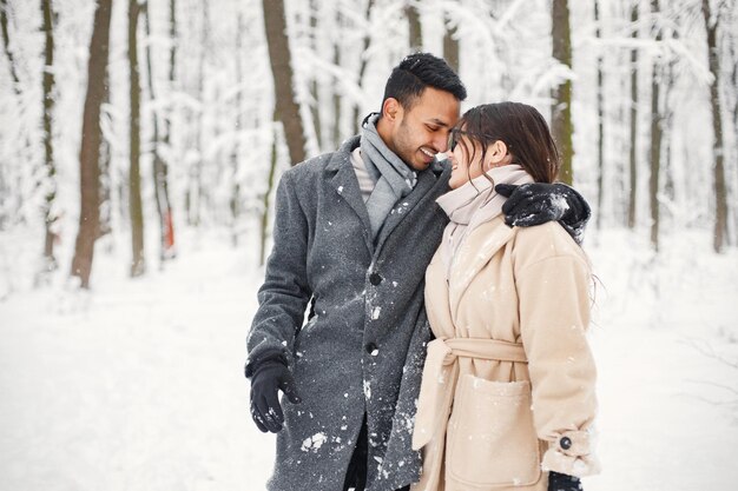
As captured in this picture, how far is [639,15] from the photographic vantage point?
14891mm

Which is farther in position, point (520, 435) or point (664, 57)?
point (664, 57)

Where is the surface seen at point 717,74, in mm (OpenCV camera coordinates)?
(8408, -4126, 12242)

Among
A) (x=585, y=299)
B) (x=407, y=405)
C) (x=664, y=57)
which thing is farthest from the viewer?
(x=664, y=57)

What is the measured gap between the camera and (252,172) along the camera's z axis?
1560cm

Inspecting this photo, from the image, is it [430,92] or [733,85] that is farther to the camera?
[733,85]

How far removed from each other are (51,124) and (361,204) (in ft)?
42.2

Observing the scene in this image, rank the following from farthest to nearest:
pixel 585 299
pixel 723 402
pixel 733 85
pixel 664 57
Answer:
pixel 733 85 > pixel 664 57 > pixel 723 402 > pixel 585 299

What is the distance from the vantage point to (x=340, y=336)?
6.78 ft

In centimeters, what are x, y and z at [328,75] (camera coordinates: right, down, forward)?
(-110, -460, 1373)

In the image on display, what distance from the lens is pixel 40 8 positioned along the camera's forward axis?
11.8 metres

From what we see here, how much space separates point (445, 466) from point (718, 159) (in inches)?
619

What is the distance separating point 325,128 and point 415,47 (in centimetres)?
1440

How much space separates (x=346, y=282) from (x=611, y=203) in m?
42.0

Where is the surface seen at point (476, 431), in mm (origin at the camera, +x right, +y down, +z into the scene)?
(360, 622, 1693)

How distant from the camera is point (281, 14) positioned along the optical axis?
6656 mm

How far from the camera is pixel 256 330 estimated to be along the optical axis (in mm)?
2021

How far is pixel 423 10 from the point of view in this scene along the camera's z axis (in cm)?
961

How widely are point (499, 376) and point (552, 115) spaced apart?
4794 mm

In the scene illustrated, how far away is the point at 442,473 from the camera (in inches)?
73.9

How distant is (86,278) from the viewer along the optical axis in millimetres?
9531

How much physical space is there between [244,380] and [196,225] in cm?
2434
